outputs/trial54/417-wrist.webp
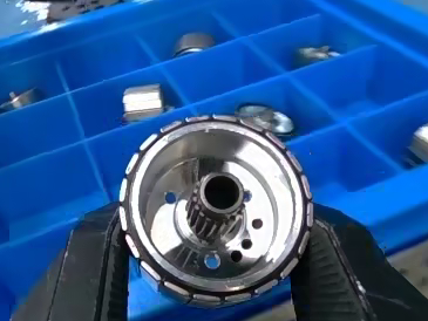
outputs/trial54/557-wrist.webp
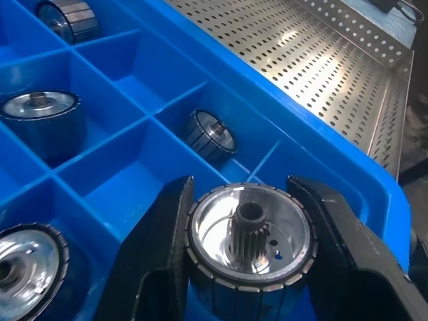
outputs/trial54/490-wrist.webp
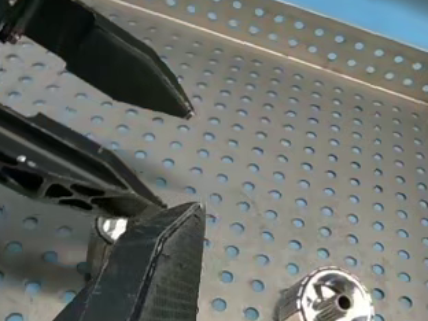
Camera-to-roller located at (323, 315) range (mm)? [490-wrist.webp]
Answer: 217 mm.
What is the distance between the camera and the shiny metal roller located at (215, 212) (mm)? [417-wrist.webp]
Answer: 82 mm.
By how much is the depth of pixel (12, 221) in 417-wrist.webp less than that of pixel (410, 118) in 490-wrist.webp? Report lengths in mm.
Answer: 156 mm.
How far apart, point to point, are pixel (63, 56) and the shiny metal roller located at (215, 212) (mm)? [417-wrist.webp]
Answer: 232 mm.
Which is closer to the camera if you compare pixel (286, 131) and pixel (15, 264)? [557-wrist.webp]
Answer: Pixel (15, 264).
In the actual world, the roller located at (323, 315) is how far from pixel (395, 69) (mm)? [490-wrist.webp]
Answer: 222 mm.
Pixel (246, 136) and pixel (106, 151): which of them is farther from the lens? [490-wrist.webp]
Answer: Pixel (246, 136).
